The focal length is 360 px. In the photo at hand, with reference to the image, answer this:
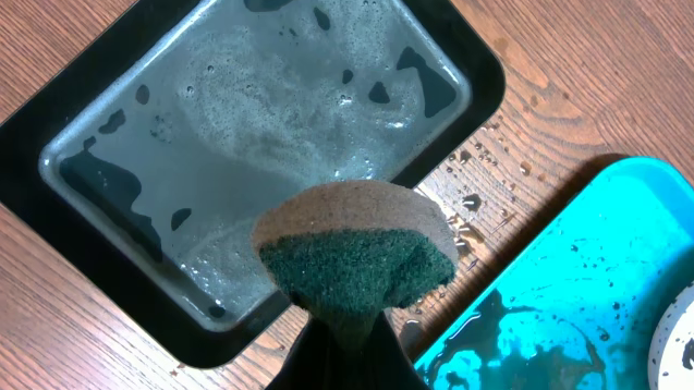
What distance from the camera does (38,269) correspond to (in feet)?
0.781

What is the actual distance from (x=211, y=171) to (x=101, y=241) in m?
0.085

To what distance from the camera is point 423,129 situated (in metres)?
0.251

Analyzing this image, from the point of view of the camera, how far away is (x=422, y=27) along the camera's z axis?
0.793 ft

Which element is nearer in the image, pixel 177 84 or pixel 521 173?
pixel 177 84

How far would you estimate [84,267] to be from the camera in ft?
0.676

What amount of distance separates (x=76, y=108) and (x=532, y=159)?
316mm

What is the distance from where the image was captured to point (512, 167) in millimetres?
266

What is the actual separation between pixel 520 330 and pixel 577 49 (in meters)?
0.219

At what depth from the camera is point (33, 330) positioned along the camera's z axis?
241 millimetres

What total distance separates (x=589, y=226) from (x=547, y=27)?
154 millimetres

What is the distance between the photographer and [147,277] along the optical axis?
0.238 meters

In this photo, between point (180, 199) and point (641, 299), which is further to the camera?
point (641, 299)

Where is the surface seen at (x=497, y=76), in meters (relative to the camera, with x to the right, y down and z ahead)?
(0.094, -0.074, 0.219)

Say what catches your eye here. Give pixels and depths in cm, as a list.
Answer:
- black tray (63,239): 21.0 cm
- sponge (357,260): 7.9 cm

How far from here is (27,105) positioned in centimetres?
19.0

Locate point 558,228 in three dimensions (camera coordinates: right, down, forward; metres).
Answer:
(0.162, 0.026, 0.270)

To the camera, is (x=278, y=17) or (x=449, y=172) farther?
(x=449, y=172)
